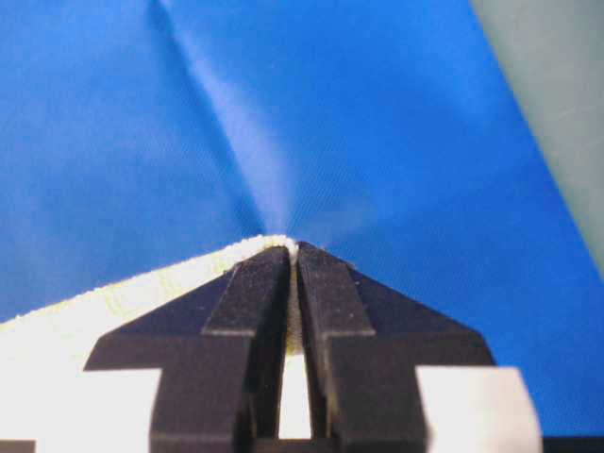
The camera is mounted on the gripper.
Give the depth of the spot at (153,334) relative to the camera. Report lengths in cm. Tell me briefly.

It's about 8.7 cm away.

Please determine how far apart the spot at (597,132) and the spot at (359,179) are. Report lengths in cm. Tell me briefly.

10.4 cm or so.

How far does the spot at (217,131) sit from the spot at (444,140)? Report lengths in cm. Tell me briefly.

About 10.1 cm.

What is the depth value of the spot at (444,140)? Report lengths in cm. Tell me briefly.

Close to 27.4 cm.

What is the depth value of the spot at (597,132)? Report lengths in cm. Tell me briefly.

About 26.4 cm from the camera.

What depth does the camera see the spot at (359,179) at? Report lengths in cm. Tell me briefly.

About 26.7 cm from the camera.

